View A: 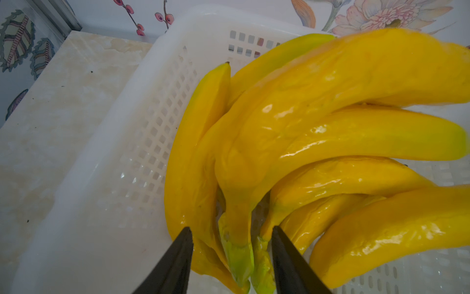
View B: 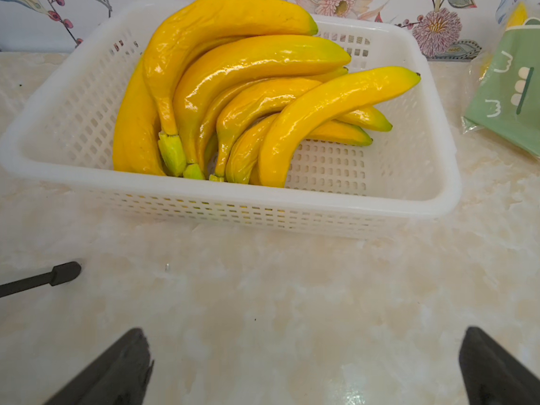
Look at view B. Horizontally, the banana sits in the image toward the right.
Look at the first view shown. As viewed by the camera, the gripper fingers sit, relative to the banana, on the left.
